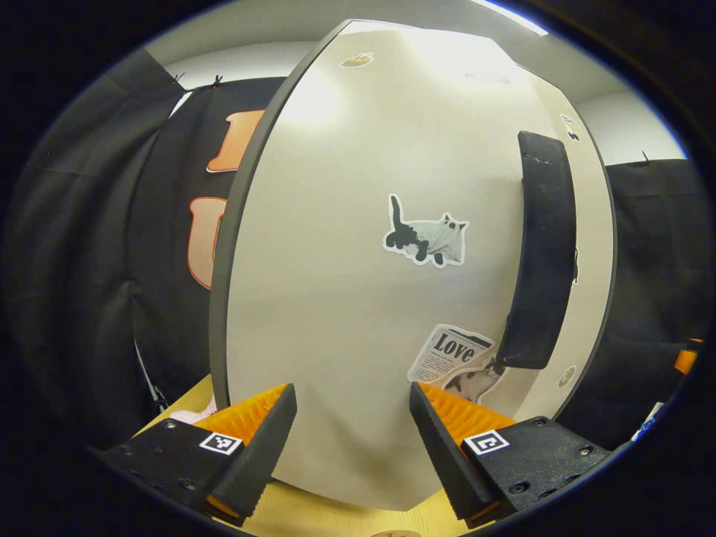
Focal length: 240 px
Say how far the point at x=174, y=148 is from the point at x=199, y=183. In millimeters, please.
248 mm

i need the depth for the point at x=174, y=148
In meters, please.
0.554 m

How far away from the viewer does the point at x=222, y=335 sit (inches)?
7.0 in

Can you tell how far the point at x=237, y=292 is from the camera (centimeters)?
17.7 cm

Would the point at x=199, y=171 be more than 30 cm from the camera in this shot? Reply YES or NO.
YES

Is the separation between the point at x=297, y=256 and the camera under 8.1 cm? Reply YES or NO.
NO

